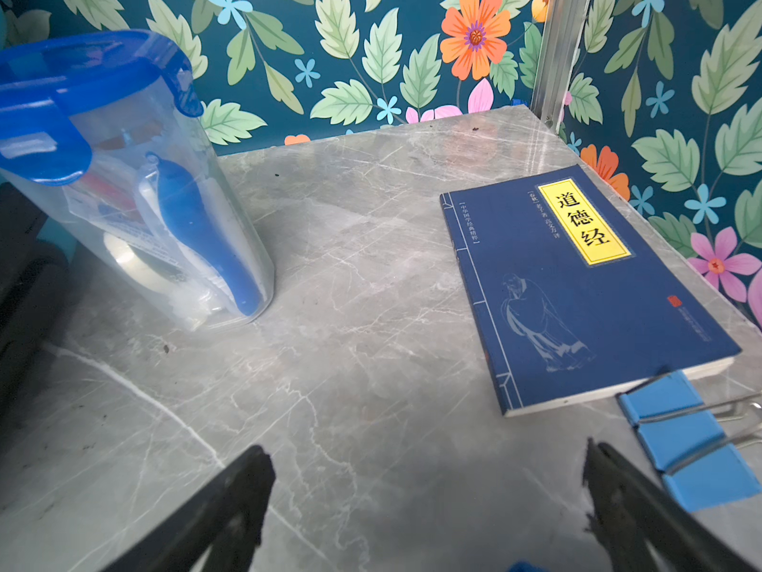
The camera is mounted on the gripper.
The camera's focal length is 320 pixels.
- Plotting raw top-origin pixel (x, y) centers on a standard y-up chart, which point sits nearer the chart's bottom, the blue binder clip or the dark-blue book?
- The dark-blue book.
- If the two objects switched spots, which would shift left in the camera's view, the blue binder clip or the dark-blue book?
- The blue binder clip.
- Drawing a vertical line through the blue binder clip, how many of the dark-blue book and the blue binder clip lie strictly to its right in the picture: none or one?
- None.
